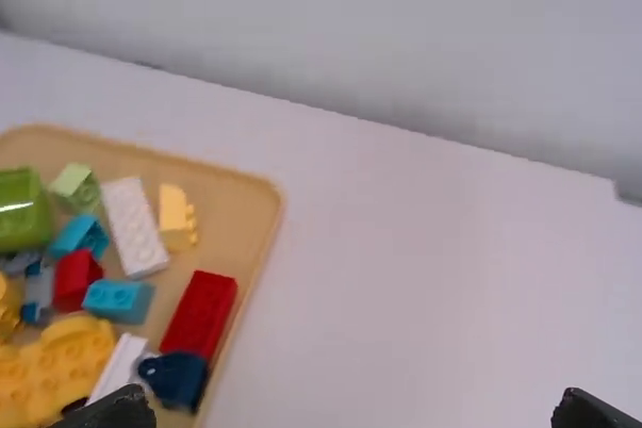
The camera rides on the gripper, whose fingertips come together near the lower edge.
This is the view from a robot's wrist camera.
Hey, is the tan tray at (232, 197) within 18 centimetres of your fingertips right now? -> No
What advance is still needed to bring the fingertips level with the yellow blocks at (64, 366)? Tell me briefly. -> 13.4 centimetres ahead.
Along the approach direction, how far is the red block at (201, 311) past the fingertips? Tell me briefly. -> Looks like 17.5 centimetres.
If you want to line up with the yellow blocks at (64, 366), is it a left or a right move? Answer in a sentence. -> I'm going with left.
L/R offset to the red block at (201, 311) from the tips? Tell me briefly. -> Looks like 10.4 centimetres left.
